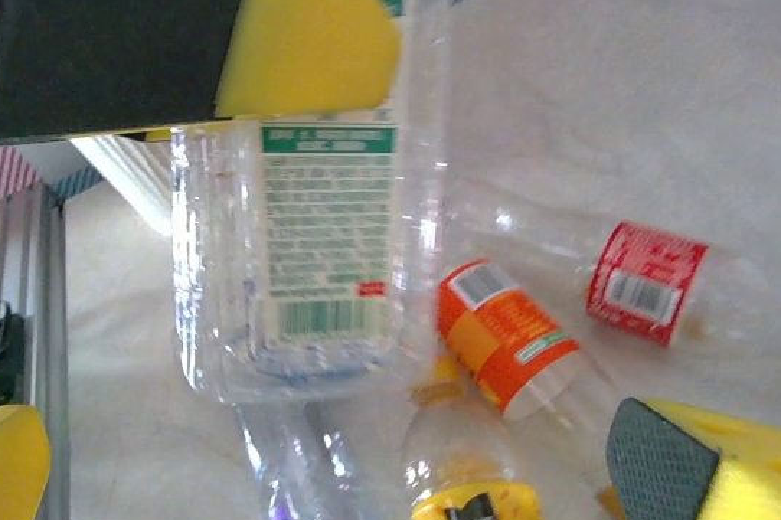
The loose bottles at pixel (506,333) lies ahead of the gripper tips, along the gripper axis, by 18 cm.
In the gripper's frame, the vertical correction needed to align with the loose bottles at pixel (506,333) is 12 cm down.
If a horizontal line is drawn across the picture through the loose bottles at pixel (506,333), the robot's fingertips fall below it.
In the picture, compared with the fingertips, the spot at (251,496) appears lower.
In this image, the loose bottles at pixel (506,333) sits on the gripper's right.
